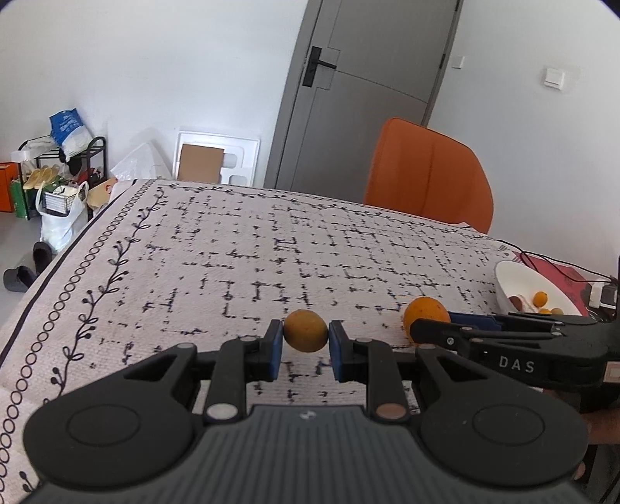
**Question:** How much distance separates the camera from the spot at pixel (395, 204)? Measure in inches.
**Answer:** The depth is 27.3 in.

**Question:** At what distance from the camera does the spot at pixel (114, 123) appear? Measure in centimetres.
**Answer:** Close to 125.0 cm.

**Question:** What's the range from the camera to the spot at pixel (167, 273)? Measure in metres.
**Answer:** It's 0.228 m away.

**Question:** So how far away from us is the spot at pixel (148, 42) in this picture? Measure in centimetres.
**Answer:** About 103.4 cm.

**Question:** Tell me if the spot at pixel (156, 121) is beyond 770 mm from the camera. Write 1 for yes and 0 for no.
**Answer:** 1

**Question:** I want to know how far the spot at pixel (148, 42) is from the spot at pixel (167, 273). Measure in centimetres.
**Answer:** About 159.7 cm, straight-line.

